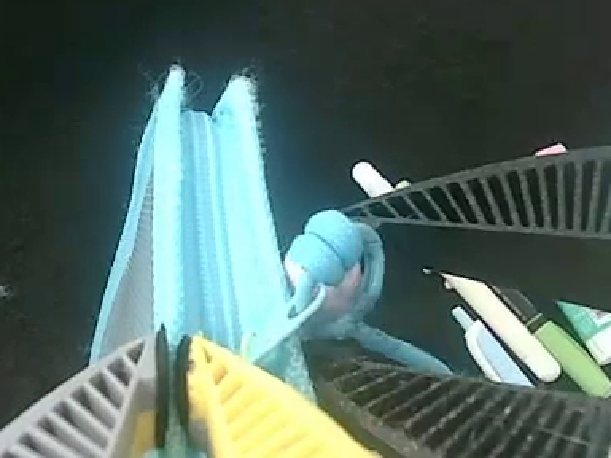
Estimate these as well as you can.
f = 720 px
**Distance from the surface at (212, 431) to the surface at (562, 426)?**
2.2 inches

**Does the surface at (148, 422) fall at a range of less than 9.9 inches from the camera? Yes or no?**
yes

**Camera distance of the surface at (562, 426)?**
4.6 inches

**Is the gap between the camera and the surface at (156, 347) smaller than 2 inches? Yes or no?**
no

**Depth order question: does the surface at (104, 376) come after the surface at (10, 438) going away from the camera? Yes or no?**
yes

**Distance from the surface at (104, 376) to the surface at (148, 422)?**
0.4 inches

